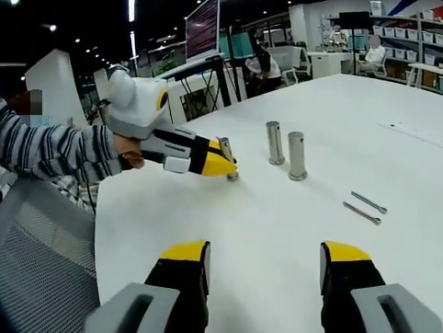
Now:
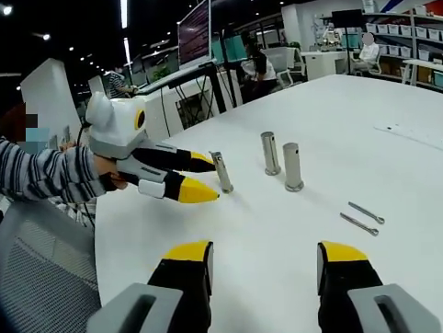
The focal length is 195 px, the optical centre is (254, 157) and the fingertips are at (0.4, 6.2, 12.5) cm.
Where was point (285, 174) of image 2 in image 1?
[289, 164]
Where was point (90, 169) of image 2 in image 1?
[109, 148]
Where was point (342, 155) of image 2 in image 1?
[345, 148]
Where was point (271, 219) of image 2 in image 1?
[274, 207]
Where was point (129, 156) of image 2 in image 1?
[149, 137]
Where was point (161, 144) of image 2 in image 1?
[179, 129]
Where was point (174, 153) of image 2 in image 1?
[192, 139]
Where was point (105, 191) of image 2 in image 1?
[121, 171]
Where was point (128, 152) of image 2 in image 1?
[148, 132]
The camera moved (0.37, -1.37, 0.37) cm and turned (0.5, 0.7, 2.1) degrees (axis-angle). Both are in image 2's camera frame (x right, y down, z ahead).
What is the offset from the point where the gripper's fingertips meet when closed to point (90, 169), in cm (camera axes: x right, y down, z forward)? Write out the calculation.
In image 1: (109, 148)
Lens distortion: too large to triangulate
Depth: about 17.5 cm
Right of the camera: about -20.2 cm
Down from the camera: about 1.5 cm
From the fingertips = (right, down, depth) - fingertips = (-20.2, 1.5, 17.5) - (0.4, 6.2, 12.5) = (-20.6, -4.7, 5.0) cm
Is that point where the fingertips would close? no
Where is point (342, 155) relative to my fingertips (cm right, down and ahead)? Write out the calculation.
In image 1: (345, 148)
Lens distortion: small
Without the rotation = (345, 148) rotated by (-0.5, -0.7, -2.1) degrees = (342, 146)
Parallax in y = 146 - 155 = -9 px, too small to triangulate
Depth: about 30.9 cm
Right of the camera: about 14.9 cm
Down from the camera: about -0.5 cm
From the fingertips = (right, down, depth) - fingertips = (14.9, -0.5, 30.9) - (0.4, 6.2, 12.5) = (14.5, -6.7, 18.4) cm
Is that point where the fingertips would close? no
